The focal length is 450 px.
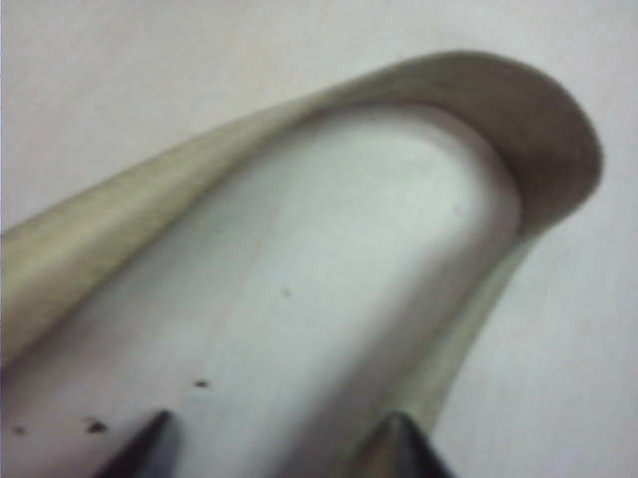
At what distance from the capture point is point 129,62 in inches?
3.81

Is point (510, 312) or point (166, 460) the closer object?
point (166, 460)

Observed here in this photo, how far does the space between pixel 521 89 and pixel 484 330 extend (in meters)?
0.060

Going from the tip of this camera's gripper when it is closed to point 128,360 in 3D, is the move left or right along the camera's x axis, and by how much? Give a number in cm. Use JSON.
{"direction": "left", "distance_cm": 3.2}

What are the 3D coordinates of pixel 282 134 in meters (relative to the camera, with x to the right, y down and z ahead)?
(-0.010, -0.023, 0.100)

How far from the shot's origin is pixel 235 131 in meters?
0.092

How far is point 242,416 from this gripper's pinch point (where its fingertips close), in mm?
10

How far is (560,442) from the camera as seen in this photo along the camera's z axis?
0.119 meters

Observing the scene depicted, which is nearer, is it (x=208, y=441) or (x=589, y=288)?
(x=208, y=441)

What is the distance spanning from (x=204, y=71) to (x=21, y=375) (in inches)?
2.86

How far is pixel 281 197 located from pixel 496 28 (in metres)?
0.073

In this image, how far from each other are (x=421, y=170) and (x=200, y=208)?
0.171ft

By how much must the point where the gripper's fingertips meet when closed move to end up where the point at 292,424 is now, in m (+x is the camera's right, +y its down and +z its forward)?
(0.001, 0.004, 0.007)

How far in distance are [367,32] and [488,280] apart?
68 mm

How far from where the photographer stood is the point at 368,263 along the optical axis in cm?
10.8

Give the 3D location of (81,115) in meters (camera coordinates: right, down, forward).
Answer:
(-0.051, -0.026, 0.094)

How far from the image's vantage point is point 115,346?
91 mm

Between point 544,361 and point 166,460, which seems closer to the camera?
point 166,460

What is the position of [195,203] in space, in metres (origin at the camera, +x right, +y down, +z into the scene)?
(-0.028, -0.008, 0.095)

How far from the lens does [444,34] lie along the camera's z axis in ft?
0.376

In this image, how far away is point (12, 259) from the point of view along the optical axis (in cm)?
7.7

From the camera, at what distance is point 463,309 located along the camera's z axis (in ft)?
0.368

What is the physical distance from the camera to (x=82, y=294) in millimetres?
86
